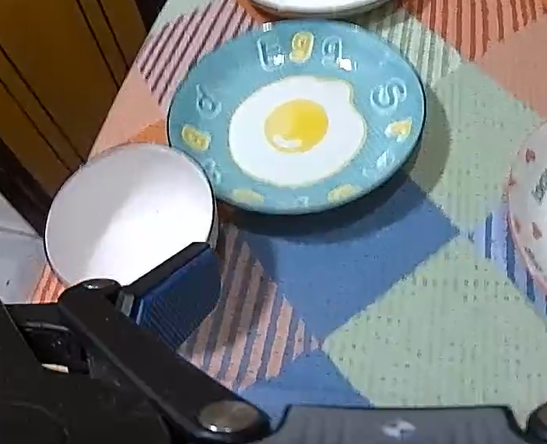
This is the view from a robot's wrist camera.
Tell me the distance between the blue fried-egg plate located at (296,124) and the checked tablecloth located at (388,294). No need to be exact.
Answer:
about 16 cm
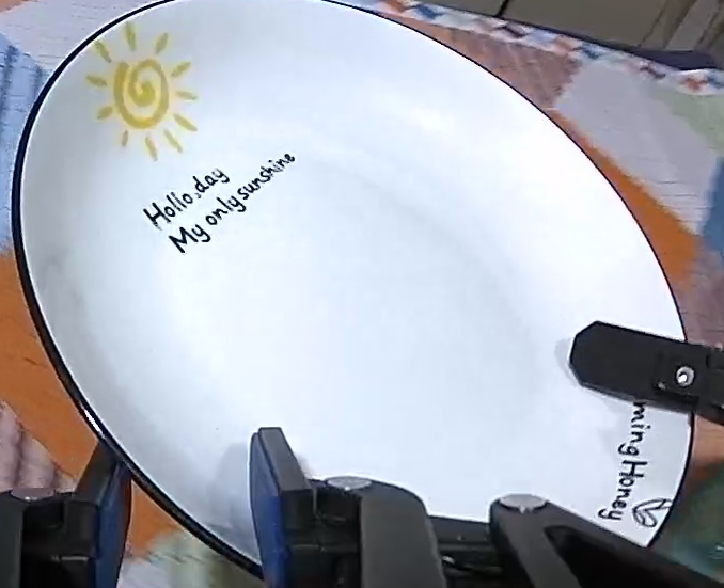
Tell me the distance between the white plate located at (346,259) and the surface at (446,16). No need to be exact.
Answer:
about 34 cm
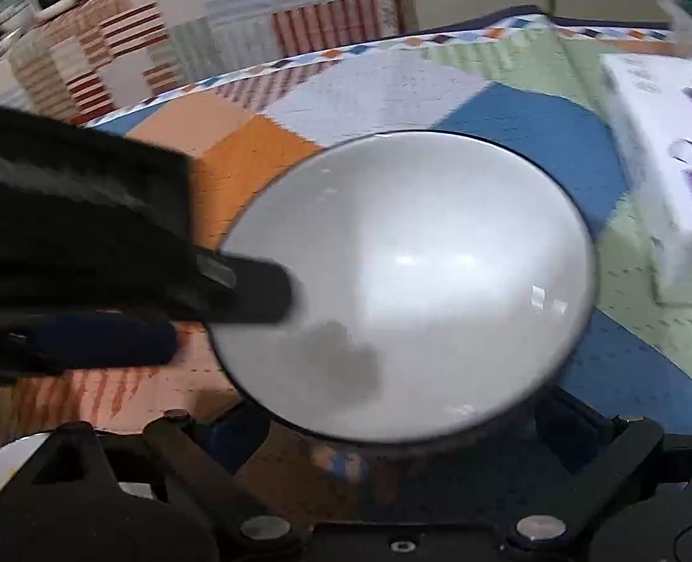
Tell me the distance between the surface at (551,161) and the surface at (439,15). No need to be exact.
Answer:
about 90 cm
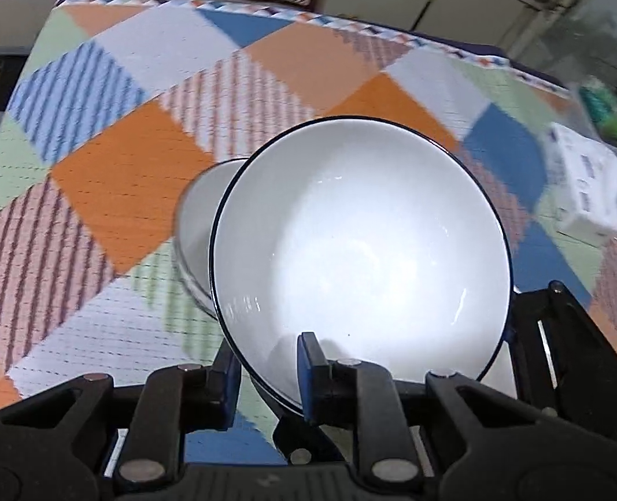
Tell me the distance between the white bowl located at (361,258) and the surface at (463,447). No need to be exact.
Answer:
about 11 cm
